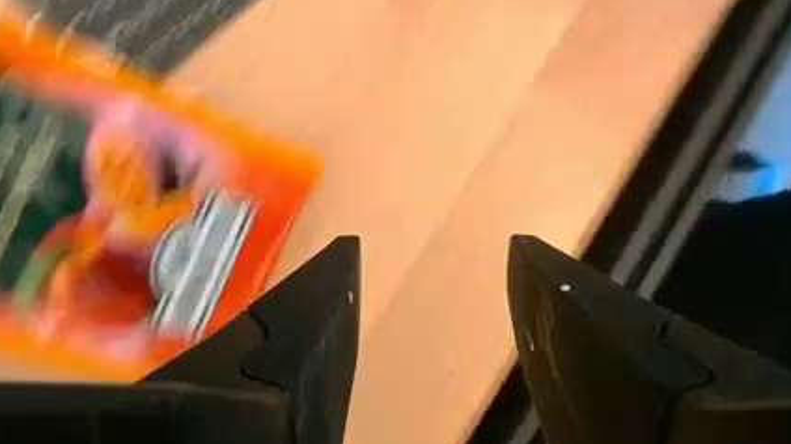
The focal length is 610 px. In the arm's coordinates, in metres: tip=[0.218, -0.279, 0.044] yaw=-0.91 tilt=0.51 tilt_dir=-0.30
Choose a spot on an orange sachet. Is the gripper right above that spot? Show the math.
Orange sachet: pixel (86, 234)
Where the gripper would land: (316, 219)
Offset right in the picture ≈ -0.054 m
Offset up in the picture ≈ 0.000 m
Picture right, in the arm's axes = (cos(yaw), sin(yaw)) = (cos(-0.91), sin(-0.91)) = (0.614, -0.790)
Picture up, in the arm's axes = (-sin(yaw), cos(yaw)) = (0.790, 0.614)
Move = offset right × picture right + offset up × picture up = -0.054 × (0.614, -0.790) + 0.000 × (0.790, 0.614) = (-0.033, 0.043) m
Goal = tip + move = (0.218, -0.279) + (-0.033, 0.043) = (0.185, -0.236) m
Length of the move = √((-0.033)² + 0.043²) = 0.054 m
Lined up (within 0.02 m)? 0.054 ≥ 0.02, so no
